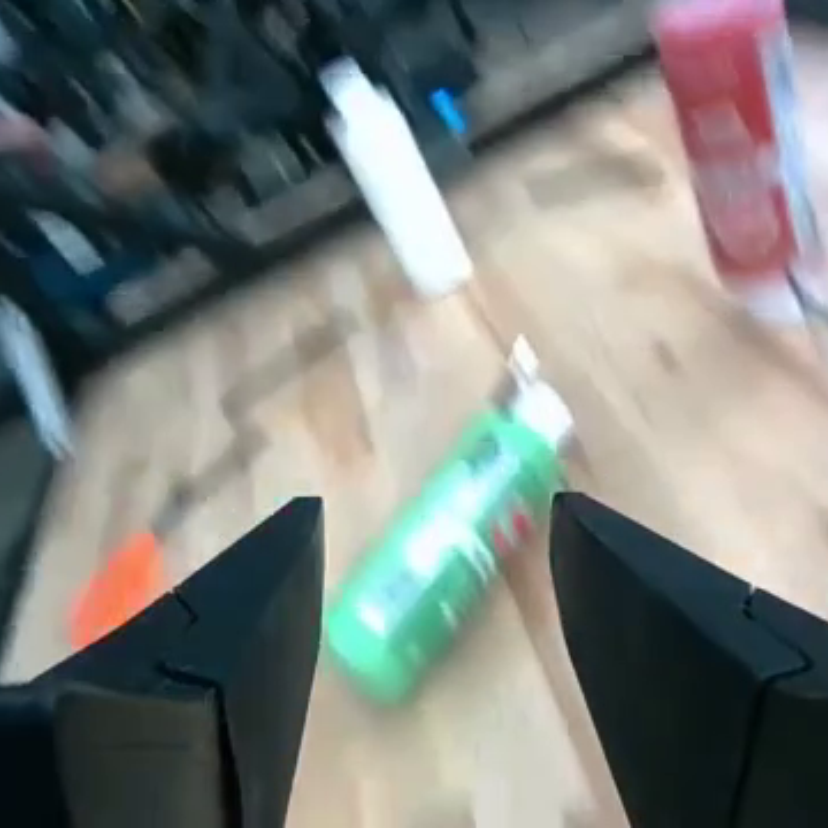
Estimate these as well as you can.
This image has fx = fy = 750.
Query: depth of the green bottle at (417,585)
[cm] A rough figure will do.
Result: 31
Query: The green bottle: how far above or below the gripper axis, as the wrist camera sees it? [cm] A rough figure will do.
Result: 12 down
